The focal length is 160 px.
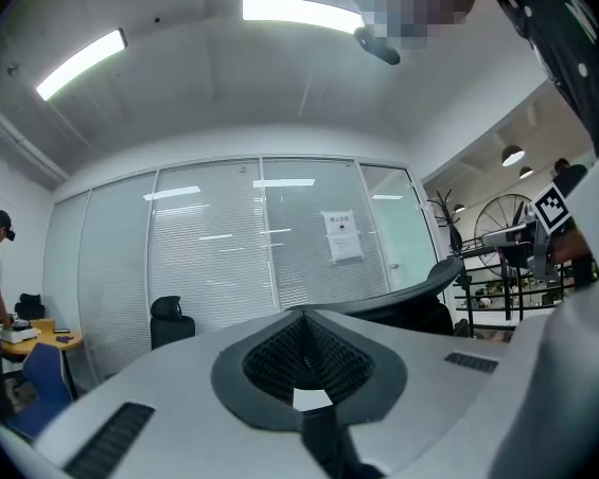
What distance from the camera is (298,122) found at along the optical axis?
1673 mm

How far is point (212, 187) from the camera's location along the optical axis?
1.306 metres

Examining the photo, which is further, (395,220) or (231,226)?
(395,220)

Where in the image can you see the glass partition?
(212,246)

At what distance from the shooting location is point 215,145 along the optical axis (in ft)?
4.584

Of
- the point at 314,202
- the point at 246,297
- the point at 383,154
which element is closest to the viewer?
the point at 246,297

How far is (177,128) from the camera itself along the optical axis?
4.439 feet

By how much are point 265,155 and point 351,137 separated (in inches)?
46.09

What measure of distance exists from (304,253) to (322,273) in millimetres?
231

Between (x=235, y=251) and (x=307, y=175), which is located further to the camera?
(x=307, y=175)

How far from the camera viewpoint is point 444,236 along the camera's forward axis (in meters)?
1.603

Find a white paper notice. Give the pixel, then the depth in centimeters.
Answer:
(341, 235), 145.4 centimeters

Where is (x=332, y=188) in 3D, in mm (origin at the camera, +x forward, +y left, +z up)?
(1555, -334, 525)

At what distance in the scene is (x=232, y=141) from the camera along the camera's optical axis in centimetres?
144.6

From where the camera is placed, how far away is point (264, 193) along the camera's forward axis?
1.391 meters

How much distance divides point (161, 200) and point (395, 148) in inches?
116.60

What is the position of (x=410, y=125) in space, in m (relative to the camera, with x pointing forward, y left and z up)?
(1.759, -1.667, 1.704)

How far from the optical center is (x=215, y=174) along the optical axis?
1.337 m

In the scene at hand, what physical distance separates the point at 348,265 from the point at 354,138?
1631mm
